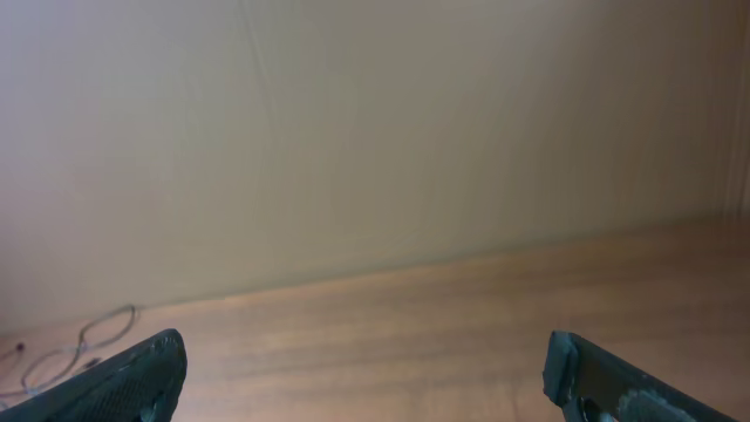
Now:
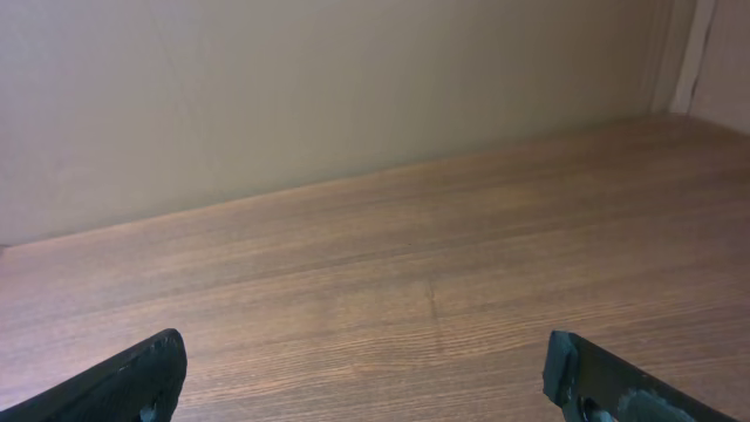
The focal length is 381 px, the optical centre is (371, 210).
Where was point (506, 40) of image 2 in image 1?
[581, 145]
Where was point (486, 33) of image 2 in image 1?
[561, 140]
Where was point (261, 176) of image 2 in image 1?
[350, 260]
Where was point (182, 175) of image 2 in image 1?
[283, 256]
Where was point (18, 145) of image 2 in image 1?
[161, 229]
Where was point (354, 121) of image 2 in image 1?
[436, 215]
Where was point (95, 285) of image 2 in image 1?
[213, 355]
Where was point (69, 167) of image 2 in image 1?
[196, 246]
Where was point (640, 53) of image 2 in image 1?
[724, 154]
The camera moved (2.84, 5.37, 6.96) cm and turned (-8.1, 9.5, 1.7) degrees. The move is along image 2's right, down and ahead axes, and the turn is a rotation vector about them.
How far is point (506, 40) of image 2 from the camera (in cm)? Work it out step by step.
In image 1: (581, 145)
Lens distortion: small
Corrected for the turn = (581, 145) rotated by (8.1, -9.5, -1.7) degrees = (508, 90)
Shift in y = 90 - 40 = 50 px
Pixels from centre = 90 - 210 = -120 px
Depth = (focal length * move down - pixels from centre * move ahead) / shift = (381 * 5.37 - (-120) * 6.96) / 50 = (2045.97 - (-835.2)) / 50 = 2881.17 / 50 = 57.6 cm
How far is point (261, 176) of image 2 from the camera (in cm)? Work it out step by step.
In image 1: (350, 260)
Lens distortion: small
Corrected for the turn = (350, 260) rotated by (8.1, -9.5, -1.7) degrees = (287, 208)
Shift in y = 208 - 176 = 32 px
Pixels from centre = 208 - 210 = -2 px
Depth = (focal length * move down - pixels from centre * move ahead) / shift = (381 * 5.37 - (-2) * 6.96) / 32 = (2045.97 - (-13.92)) / 32 = 2059.89 / 32 = 64.4 cm
